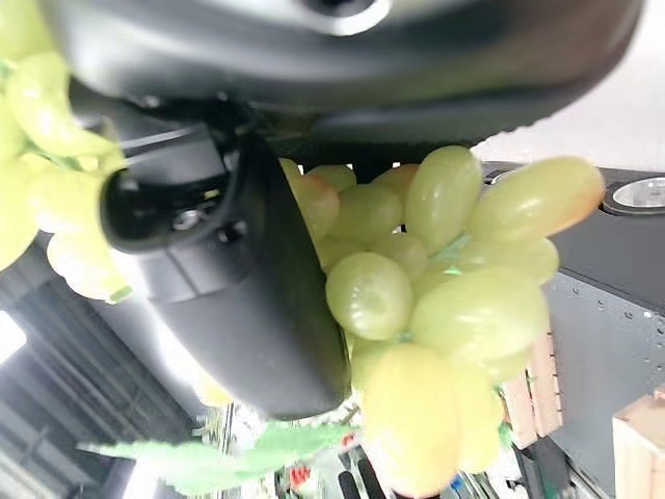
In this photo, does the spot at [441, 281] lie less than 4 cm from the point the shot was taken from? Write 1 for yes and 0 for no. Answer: 0
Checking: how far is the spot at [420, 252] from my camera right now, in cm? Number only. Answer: 9.1
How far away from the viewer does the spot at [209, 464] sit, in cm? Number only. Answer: 13.2
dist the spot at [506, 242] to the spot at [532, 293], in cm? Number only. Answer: 1.6
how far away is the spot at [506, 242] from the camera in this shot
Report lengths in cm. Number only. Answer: 8.2
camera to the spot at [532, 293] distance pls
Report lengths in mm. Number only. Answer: 72
